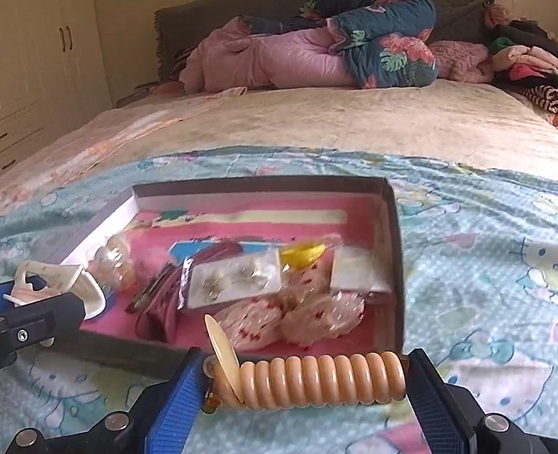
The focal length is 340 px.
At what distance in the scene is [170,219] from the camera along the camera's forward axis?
0.376m

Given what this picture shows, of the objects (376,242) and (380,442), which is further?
(376,242)

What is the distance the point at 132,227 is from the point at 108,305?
0.143 meters

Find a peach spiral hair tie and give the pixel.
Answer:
[320, 380]

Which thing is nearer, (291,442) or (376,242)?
(291,442)

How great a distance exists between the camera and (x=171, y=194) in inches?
15.30

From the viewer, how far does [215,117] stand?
859mm

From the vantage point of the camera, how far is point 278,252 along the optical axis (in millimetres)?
230

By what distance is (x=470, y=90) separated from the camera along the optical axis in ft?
3.501

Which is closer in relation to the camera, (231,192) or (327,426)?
(327,426)

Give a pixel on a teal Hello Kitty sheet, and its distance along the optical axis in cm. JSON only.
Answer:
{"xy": [530, 292], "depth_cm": 20.1}

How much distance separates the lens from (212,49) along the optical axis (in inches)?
55.68

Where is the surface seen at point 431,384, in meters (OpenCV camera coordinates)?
(0.042, 0.043, 0.080)

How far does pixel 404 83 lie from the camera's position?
1060mm

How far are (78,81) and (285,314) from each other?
2936 mm

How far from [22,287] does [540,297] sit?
0.347 metres

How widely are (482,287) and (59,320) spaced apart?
0.883 feet

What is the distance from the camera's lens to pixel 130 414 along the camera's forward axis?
0.232ft

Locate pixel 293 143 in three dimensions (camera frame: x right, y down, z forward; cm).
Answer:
(2.3, -13.9, 55.4)
